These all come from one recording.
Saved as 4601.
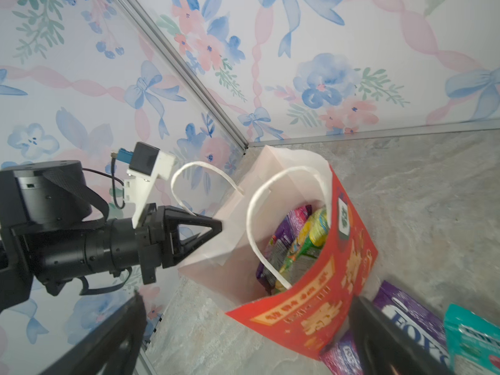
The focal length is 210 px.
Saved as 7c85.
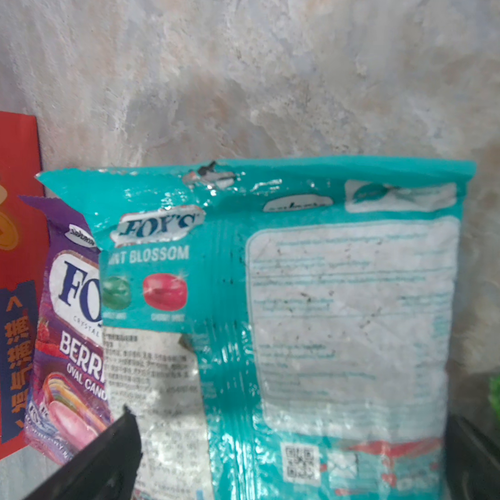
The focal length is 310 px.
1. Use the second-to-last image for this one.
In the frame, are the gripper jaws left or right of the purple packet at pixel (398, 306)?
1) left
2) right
1
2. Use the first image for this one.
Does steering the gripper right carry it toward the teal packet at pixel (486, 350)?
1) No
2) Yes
2
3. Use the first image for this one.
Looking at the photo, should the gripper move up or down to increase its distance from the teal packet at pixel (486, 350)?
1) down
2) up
2
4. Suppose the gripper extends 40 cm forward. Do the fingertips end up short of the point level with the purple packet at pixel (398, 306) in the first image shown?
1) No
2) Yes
1
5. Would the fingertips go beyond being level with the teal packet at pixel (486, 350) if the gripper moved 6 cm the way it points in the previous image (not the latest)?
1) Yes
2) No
2
